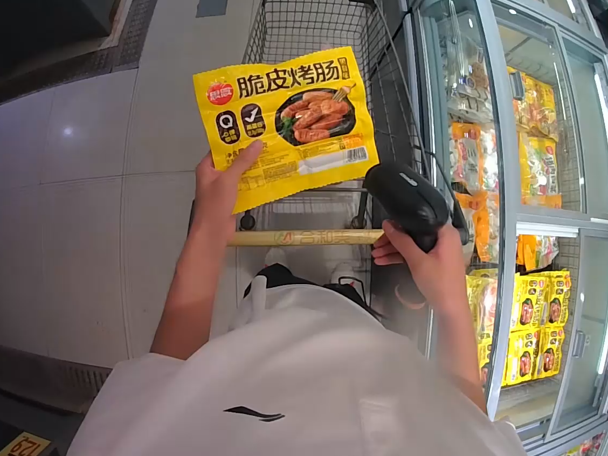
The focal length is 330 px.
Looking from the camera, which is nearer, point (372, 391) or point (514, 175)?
point (372, 391)

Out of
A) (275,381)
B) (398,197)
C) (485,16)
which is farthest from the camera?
(485,16)

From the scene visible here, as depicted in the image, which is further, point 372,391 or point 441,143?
point 441,143

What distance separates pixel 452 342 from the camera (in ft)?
1.03

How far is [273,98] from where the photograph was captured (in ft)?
1.24

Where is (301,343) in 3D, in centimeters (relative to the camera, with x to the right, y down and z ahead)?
(-0.4, 12.6, 34.6)

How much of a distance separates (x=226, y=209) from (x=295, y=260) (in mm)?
1172

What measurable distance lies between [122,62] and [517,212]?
6.718 ft

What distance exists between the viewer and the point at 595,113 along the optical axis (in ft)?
2.72

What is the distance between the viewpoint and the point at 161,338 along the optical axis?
36.0 centimetres

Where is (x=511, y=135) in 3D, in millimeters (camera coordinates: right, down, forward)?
(543, -255, 725)

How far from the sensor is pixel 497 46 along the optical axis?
717 millimetres

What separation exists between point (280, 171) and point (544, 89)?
4.610 ft

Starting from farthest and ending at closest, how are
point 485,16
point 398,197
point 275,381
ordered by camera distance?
point 485,16 → point 398,197 → point 275,381

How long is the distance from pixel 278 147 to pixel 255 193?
0.06 m

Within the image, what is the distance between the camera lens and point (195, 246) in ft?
1.18

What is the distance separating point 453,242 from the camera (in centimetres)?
32.1

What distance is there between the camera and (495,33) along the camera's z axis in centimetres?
71.5

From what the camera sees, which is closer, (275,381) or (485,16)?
(275,381)

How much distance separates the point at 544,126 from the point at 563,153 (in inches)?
6.46

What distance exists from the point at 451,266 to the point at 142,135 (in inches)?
65.76

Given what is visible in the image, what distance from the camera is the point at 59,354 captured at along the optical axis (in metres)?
1.45

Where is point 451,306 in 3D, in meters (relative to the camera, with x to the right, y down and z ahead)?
(0.150, 0.079, 0.307)
